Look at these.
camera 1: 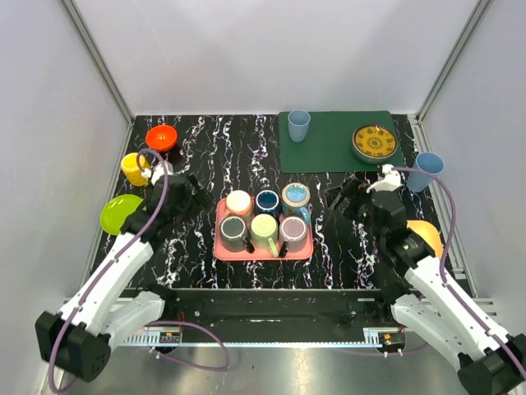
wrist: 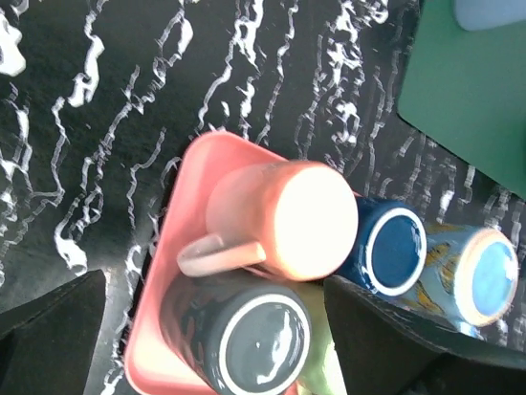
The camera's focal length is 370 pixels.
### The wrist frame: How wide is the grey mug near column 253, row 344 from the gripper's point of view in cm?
7.8

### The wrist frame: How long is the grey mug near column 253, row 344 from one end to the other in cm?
11.3

